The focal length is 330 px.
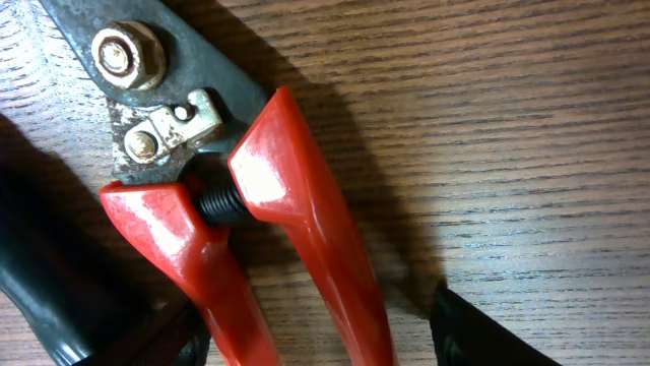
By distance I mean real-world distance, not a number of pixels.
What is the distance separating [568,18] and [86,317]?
0.431 ft

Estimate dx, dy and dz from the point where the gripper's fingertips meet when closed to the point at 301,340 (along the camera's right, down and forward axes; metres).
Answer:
(-0.006, 0.015, 0.009)

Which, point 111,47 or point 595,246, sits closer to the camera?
point 111,47

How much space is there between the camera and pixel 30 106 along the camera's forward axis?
79 mm

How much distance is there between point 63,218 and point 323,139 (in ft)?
0.247

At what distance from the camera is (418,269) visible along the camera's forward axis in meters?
0.093

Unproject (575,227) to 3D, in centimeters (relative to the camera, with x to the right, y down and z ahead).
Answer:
(6.7, 1.2, 8.6)

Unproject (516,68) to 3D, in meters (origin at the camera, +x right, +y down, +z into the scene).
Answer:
(0.043, -0.025, 0.072)

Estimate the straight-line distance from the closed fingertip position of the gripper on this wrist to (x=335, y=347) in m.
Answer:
0.021

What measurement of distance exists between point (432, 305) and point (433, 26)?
0.076 meters

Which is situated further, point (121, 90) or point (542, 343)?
point (542, 343)

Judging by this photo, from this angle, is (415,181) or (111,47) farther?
(415,181)

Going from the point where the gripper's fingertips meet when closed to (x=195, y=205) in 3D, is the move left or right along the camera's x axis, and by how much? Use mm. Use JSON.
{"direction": "left", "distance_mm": 28}

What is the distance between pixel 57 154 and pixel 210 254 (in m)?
0.049

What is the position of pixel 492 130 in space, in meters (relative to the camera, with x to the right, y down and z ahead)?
(0.040, -0.012, 0.078)

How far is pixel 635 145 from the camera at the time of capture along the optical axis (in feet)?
0.255

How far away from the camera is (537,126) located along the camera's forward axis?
3.04 inches

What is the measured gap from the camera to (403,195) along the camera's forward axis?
8.4cm

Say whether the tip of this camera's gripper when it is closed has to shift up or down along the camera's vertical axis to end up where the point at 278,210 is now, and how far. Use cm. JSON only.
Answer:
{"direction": "up", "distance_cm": 2.9}

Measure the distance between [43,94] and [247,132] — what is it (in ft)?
0.176

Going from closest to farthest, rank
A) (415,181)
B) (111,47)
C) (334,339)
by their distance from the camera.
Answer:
(111,47) < (415,181) < (334,339)

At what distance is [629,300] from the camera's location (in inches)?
3.71

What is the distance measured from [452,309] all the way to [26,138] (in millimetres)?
114

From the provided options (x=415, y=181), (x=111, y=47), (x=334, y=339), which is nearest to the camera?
(x=111, y=47)

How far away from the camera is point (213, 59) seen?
63 millimetres

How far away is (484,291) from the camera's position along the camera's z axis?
0.311ft

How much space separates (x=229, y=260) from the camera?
8.0cm
